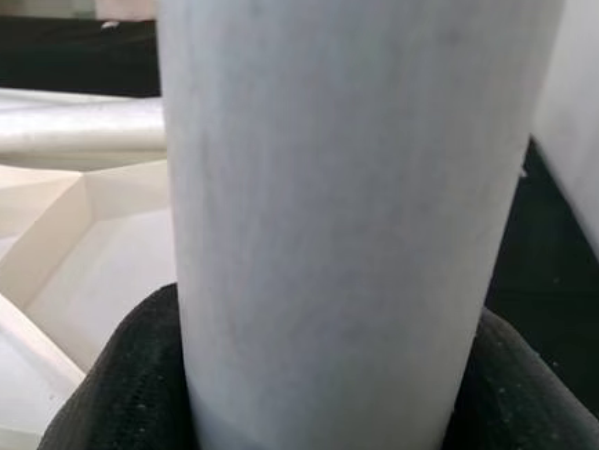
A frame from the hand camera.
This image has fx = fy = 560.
What's the depth of the point at 151,374 in this frame?
=> 6.4 cm
Compute the depth of the point at 104,376 in camera coordinates.
=> 6.4 cm
Please report the distance between the lens and the point at 182,425.
=> 6.5 cm
From where this photo was taken, how far away is the point at 400,449?
=> 6.3 cm
From where this photo was taken, how far away is the point at 440,294?
=> 5.5 cm
Does the point at 50,434 lie beyond 11 cm of the camera?
=> no
